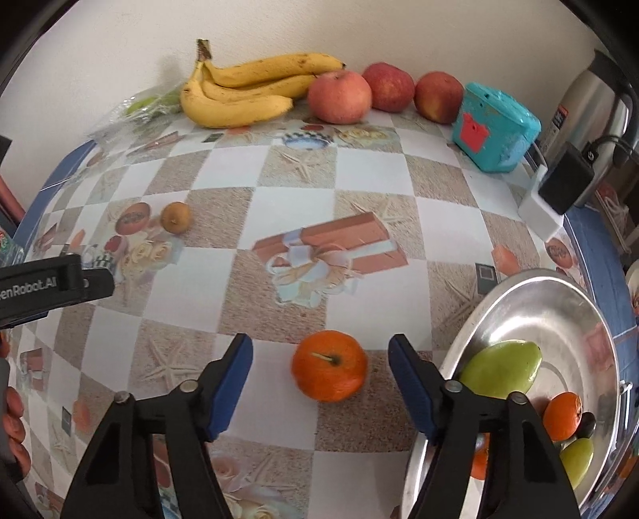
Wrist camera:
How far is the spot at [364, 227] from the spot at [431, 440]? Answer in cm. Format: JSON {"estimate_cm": 14.2}
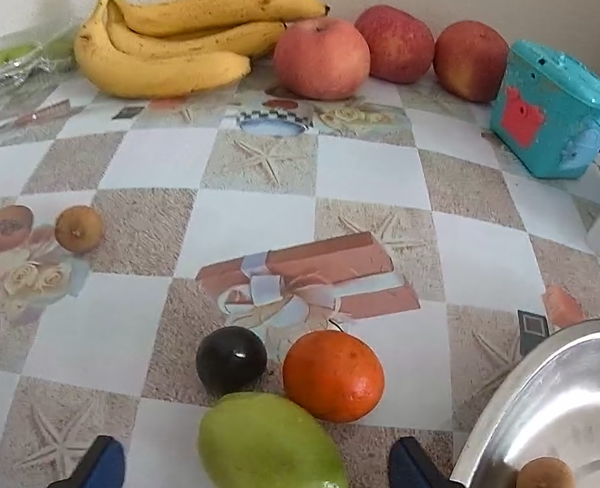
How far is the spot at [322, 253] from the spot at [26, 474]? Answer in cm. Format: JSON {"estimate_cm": 17.3}
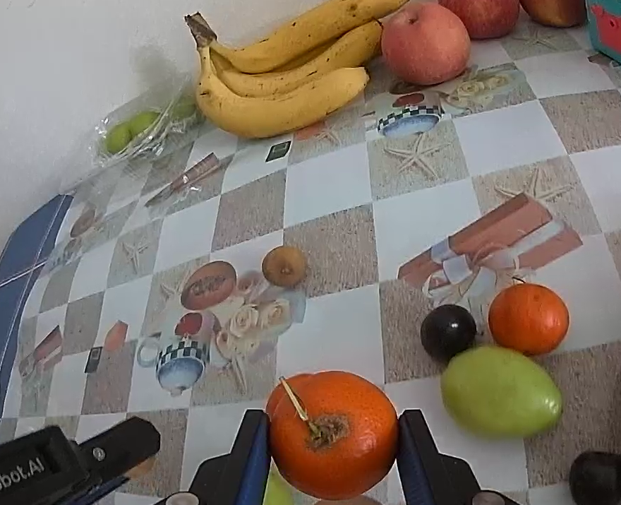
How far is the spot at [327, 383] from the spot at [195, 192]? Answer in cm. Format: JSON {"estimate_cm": 31.3}
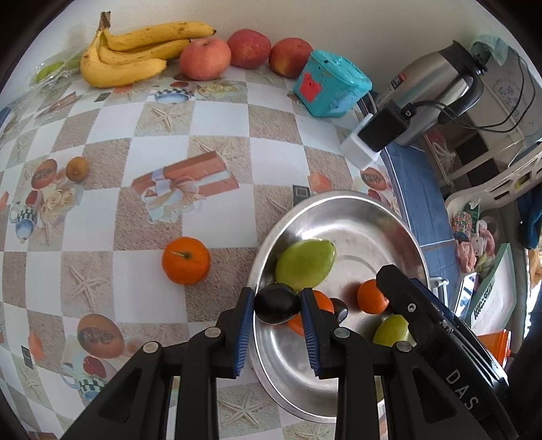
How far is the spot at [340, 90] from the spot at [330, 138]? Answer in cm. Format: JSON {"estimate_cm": 7.3}
